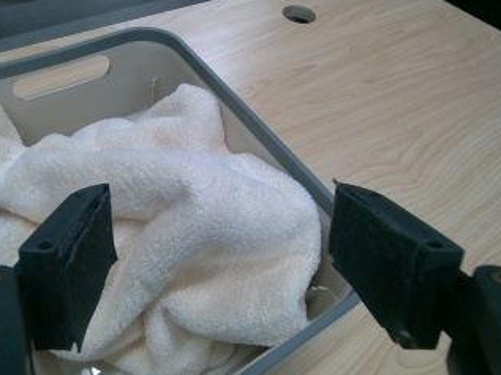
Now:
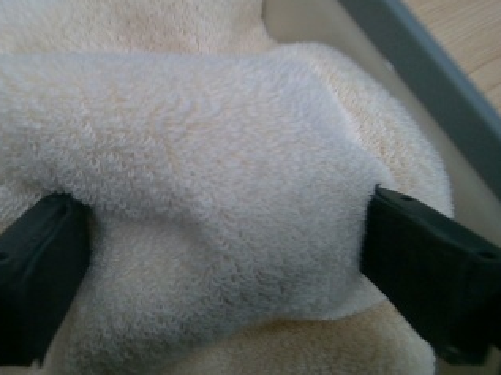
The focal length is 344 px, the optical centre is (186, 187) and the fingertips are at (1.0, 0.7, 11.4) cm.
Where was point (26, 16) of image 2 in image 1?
[115, 137]
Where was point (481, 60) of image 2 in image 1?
[356, 169]
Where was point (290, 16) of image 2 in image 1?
[237, 141]
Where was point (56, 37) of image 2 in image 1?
[128, 145]
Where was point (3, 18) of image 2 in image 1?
[103, 138]
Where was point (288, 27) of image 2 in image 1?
[237, 147]
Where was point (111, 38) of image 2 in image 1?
[153, 147]
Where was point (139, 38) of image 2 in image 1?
[161, 147]
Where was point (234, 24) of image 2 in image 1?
[210, 143]
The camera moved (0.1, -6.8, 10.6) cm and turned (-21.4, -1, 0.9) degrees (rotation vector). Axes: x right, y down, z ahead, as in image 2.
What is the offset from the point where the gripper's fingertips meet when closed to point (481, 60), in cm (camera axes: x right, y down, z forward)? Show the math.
Match in image 1: (356, 169)
Lens distortion: small
Without the rotation = (356, 169) rotated by (21.4, 1, -0.9) degrees = (379, 27)
Shift in x = 379 - 481 = -102 px
Pixels from centre = 379 - 186 = 193 px
Depth = (focal length × move right - pixels from centre × move ahead) / shift = (344 × 0.1 - 193 × 10.6) / (-102) = (34.4 - 2045.8) / (-102) = -2011.4 / (-102) = 19.7 cm
Right of the camera = (x - centre x) × depth / focal length = (481 - 186) × 19.7 / 344 = 16.9 cm
Down from the camera = (y - centre y) × depth / focal length = (60 - 187) × 19.7 / 344 = -7.3 cm
Offset = (right, down, depth) - fingertips = (16.9, -7.3, 19.7) - (1.0, 0.7, 11.4) = (15.9, -8.0, 8.3) cm
Is that point where the fingertips would close? no
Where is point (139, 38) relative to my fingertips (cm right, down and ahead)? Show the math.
Match in image 1: (161, 147)
Lens distortion: small
Without the rotation = (161, 147) rotated by (21.4, 1, -0.9) degrees = (163, 4)
Shift in y = 4 - 38 = -34 px
Pixels from centre = 4 - 187 = -183 px
Depth = (focal length × move down - pixels from centre × move ahead) / shift = (344 × (-6.8) - (-183) × 10.6) / (-34) = (-2339.2 - (-1939.8)) / (-34) = -399.4 / (-34) = 11.7 cm
Right of the camera = (x - centre x) × depth / focal length = (139 - 186) × 11.7 / 344 = -1.6 cm
Down from the camera = (y - centre y) × depth / focal length = (38 - 187) × 11.7 / 344 = -5.1 cm
Offset = (right, down, depth) - fingertips = (-1.6, -5.1, 11.7) - (1.0, 0.7, 11.4) = (-2.6, -5.8, 0.3) cm
Is that point where the fingertips would close? no
